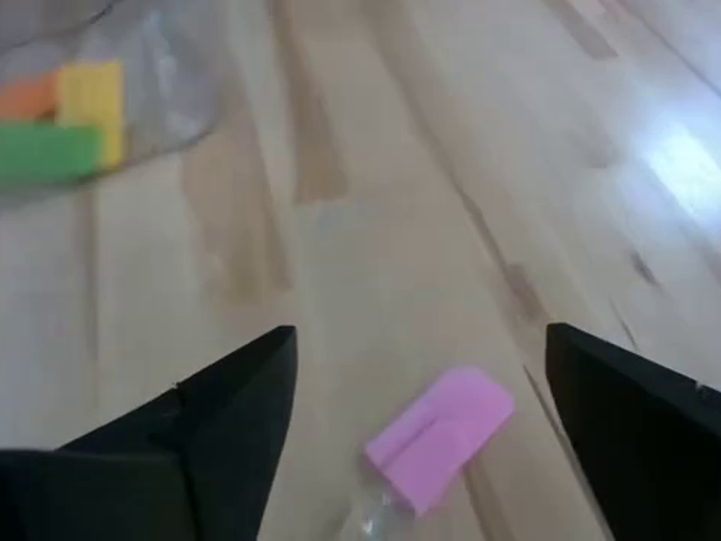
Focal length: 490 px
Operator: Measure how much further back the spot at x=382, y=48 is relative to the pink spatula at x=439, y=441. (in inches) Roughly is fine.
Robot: 6in
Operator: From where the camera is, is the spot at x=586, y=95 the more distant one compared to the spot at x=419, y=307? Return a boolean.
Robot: true
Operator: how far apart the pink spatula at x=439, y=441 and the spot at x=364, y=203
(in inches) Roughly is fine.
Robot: 5in
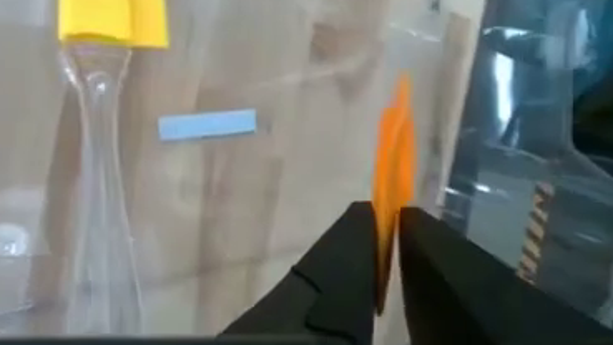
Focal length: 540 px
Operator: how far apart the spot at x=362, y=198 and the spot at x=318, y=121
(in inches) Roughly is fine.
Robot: 2in
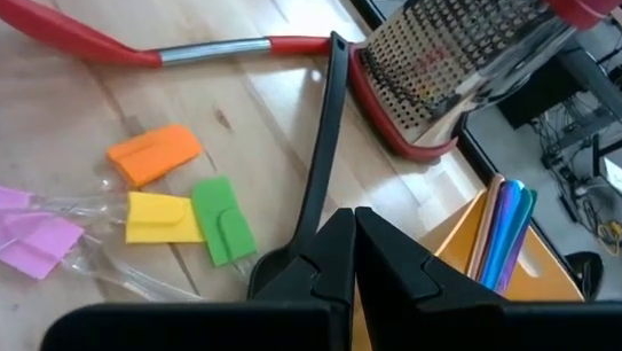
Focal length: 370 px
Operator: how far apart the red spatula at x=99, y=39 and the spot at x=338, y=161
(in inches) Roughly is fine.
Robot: 8in
